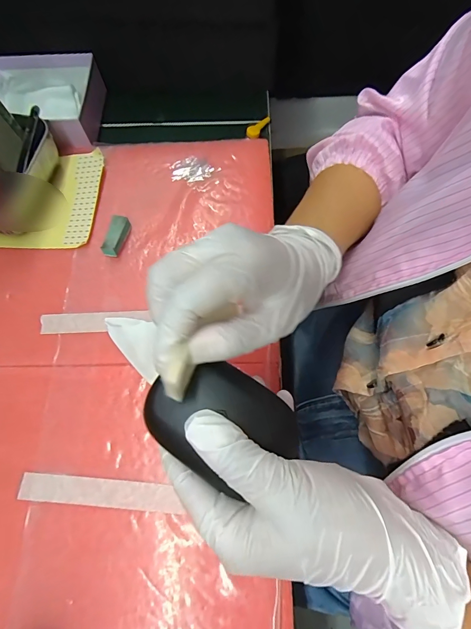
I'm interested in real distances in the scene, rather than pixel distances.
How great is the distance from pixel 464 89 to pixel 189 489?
29.0 cm

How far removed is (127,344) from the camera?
0.297 metres

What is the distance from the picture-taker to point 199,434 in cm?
15.7

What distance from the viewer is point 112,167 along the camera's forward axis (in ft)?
1.233

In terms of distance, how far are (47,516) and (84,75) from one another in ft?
1.554

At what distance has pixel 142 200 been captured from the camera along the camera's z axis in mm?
356

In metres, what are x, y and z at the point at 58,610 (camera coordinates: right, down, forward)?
(-0.125, 0.209, 0.232)

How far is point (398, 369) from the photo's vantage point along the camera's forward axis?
0.199 meters

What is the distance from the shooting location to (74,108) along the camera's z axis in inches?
14.91

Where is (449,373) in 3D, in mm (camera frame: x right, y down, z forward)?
(111, 31, 171)

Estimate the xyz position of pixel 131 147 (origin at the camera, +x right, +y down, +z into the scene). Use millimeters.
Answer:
(-122, -194, 384)

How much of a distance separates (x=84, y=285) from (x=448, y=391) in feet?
1.006

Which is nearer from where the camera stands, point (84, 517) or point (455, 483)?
point (455, 483)

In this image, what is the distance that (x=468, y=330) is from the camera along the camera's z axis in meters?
0.172

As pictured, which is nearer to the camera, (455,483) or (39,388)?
(455,483)

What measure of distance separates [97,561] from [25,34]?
0.529 meters

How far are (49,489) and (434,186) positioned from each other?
0.354m

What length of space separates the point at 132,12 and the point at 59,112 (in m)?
0.130

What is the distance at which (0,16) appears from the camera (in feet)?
1.148

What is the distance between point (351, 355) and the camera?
27.4cm

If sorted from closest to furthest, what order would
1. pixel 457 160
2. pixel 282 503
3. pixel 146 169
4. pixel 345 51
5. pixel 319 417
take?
pixel 282 503 < pixel 457 160 < pixel 319 417 < pixel 146 169 < pixel 345 51

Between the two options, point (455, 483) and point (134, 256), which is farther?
point (134, 256)

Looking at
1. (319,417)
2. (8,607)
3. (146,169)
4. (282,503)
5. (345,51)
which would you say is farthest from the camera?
(345,51)
